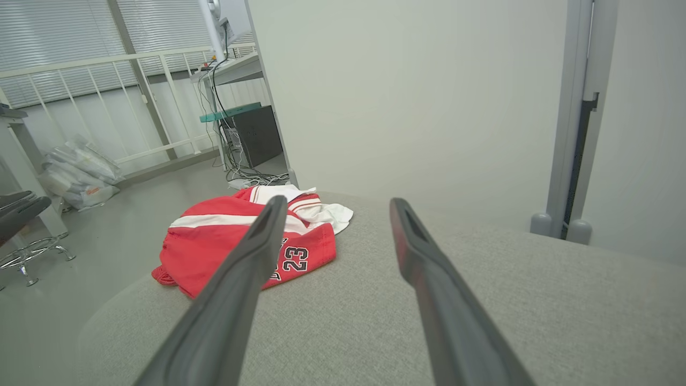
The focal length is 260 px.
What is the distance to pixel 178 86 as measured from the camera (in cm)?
244.8

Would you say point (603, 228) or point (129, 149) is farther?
point (129, 149)

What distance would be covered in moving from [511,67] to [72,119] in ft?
9.92

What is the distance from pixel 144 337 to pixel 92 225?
1970mm

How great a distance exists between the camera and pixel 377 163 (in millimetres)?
866

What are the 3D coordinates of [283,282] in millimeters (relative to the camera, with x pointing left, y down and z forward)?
(74, 117, 336)

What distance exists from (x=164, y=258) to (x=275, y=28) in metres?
0.90

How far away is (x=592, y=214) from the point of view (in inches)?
20.53

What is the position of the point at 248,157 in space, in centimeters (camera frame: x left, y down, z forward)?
(75.8, -27.5, 214.9)

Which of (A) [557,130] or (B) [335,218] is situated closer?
(B) [335,218]

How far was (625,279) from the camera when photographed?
0.26 m

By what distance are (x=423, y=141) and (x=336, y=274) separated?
1.683 ft

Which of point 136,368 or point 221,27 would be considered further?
point 221,27

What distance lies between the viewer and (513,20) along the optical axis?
49.0 centimetres

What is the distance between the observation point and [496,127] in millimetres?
584

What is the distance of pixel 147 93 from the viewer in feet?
7.65

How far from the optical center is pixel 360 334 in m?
0.25
